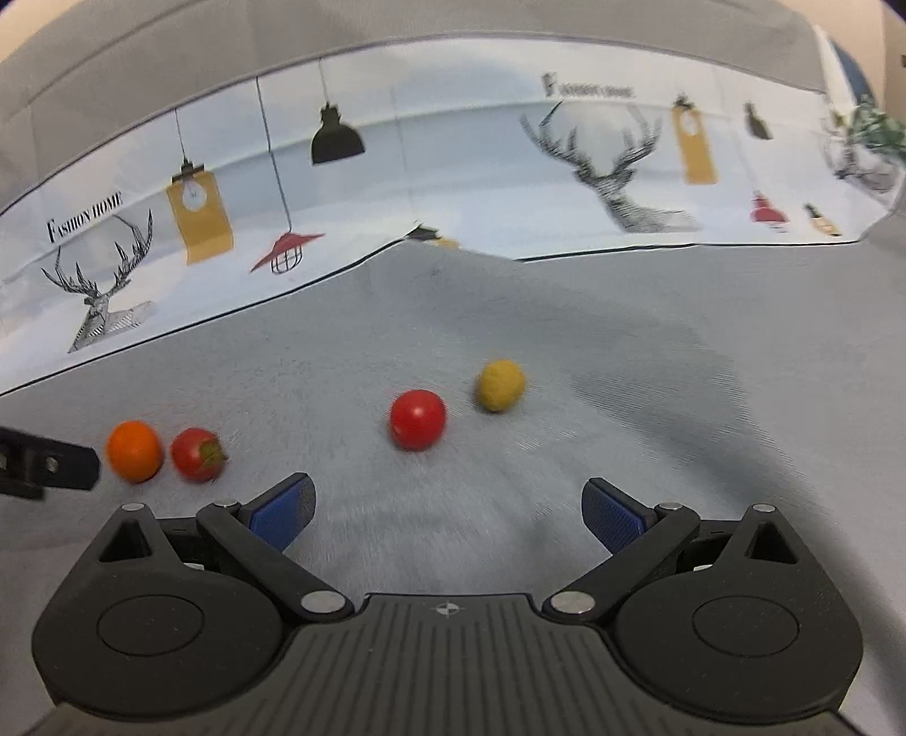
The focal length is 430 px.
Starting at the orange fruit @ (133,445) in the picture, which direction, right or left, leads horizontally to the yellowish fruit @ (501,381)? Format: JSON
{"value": "right"}
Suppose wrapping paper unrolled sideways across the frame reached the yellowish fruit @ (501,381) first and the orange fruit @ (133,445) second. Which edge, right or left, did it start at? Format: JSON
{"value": "right"}
